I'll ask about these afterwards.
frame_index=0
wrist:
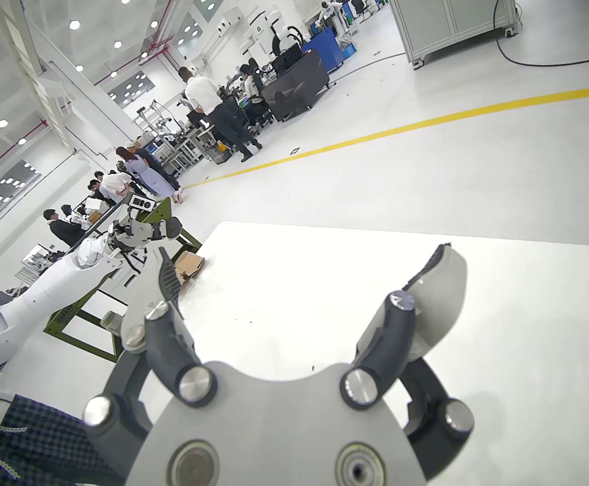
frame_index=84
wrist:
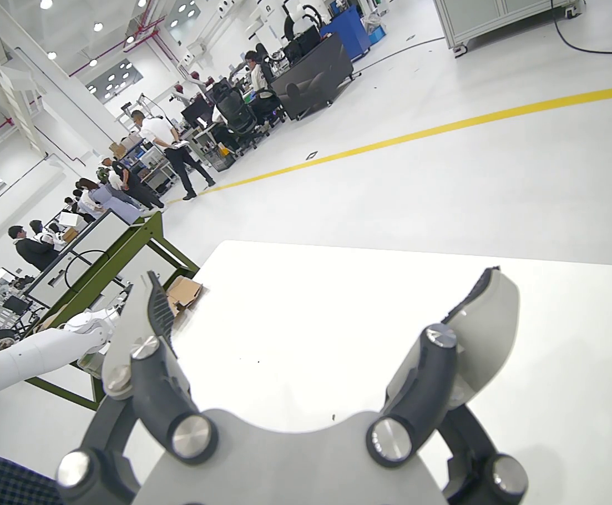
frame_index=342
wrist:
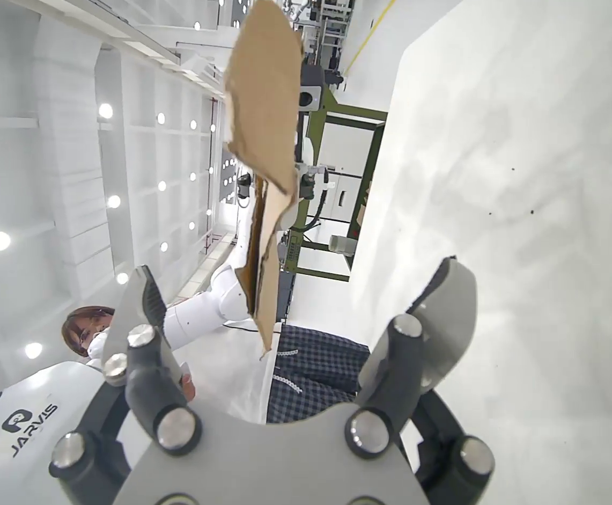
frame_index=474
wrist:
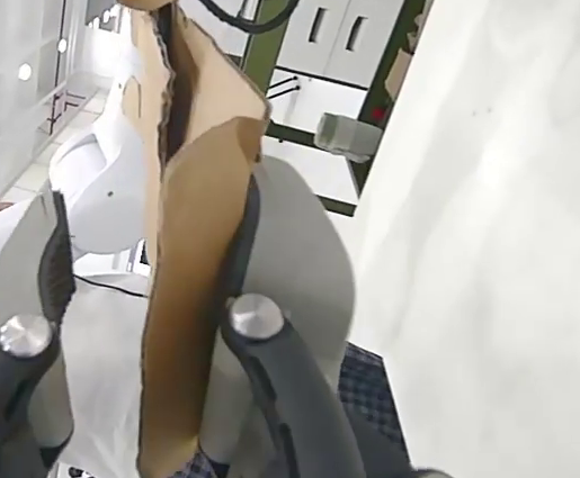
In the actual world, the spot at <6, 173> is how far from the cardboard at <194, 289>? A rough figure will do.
22 feet.
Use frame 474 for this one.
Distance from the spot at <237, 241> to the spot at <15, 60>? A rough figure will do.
22 feet.
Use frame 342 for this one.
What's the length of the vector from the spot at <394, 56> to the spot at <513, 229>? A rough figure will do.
7 feet.
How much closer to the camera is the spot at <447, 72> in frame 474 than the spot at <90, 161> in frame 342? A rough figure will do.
10 feet.
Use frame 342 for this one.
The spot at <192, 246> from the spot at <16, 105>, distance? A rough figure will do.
14 feet.
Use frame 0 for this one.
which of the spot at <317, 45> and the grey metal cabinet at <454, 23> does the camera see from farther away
The spot at <317, 45>.
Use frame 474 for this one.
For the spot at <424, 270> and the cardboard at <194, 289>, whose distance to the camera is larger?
The spot at <424, 270>.
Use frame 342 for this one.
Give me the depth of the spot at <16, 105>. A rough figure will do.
8 feet.
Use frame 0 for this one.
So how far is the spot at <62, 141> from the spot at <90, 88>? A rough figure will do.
5 feet.
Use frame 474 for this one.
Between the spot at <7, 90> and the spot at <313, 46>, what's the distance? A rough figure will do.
17 feet.
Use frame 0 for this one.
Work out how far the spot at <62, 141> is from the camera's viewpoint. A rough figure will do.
13 feet.
